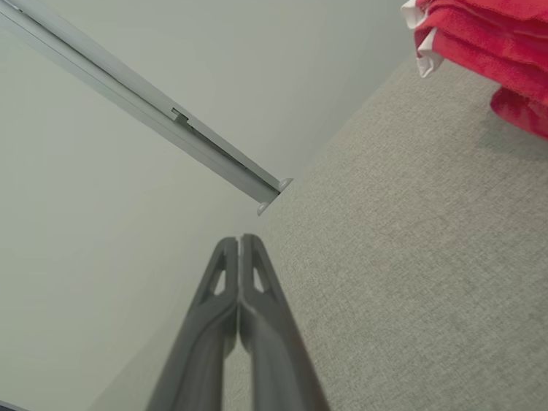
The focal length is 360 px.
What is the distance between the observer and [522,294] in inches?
6.27

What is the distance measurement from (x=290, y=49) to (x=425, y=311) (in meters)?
0.558

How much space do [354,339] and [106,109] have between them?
619 mm

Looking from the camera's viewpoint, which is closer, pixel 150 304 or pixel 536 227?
pixel 536 227

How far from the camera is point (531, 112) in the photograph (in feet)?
0.675

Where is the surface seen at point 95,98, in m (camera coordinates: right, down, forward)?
(-0.327, -0.198, 0.632)

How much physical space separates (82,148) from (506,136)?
0.683 m

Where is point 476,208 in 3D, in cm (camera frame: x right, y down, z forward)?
(10.5, 0.2, 20.1)

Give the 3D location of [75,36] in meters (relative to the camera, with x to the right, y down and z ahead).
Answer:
(-0.339, -0.291, 0.584)

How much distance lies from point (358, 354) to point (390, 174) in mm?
133

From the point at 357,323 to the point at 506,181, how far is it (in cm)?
10.8

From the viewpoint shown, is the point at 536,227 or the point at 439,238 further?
the point at 439,238

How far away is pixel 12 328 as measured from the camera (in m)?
0.843

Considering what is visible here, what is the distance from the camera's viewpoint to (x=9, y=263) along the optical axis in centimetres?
76.0

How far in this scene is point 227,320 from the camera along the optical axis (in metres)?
0.075

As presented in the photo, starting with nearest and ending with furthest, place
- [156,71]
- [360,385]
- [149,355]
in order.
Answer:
1. [360,385]
2. [149,355]
3. [156,71]

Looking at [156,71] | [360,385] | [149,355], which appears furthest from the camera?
[156,71]

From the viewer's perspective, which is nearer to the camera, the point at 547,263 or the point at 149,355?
the point at 547,263

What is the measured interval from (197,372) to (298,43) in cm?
65.4

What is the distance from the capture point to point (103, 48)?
59.6 cm

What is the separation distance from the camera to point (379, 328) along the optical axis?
0.200m

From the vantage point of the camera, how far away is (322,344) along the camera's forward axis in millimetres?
224

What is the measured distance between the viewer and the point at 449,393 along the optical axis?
0.157 meters
